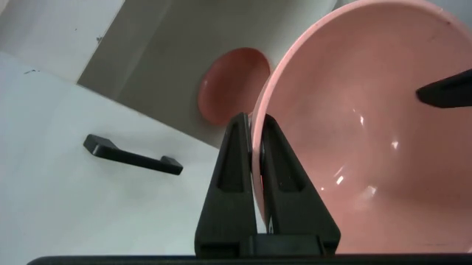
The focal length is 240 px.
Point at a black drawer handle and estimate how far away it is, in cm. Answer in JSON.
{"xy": [102, 148], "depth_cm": 21.2}
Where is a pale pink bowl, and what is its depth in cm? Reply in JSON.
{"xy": [382, 146], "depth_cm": 17.2}
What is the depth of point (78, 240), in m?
0.249
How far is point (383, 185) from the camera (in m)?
0.172
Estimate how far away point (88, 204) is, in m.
0.243
